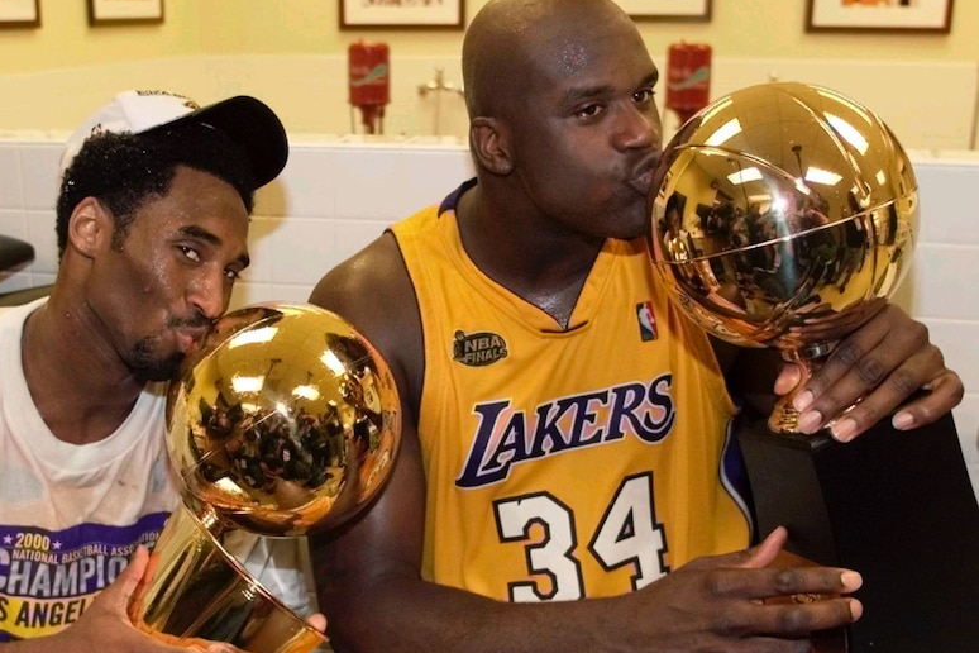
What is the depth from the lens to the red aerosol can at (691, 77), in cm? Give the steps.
Edges: (686, 42), (682, 123)
True size across the line of sight ≈ 17.1 cm
Size in pixels = √((686 - 682)² + (123 - 42)²) = 81 px
Focal length ≈ 1110 px
Depth = focal length · true size / size in pixels = 1110 · 17.1 / 81 = 234.3 cm
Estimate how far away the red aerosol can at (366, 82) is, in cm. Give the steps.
Edges: (368, 42), (370, 134)
True size across the line of sight ≈ 20.6 cm
Size in pixels = √((370 - 368)² + (134 - 42)²) = 92 px
Depth = focal length · true size / size in pixels = 1110 · 20.6 / 92 = 248.5 cm
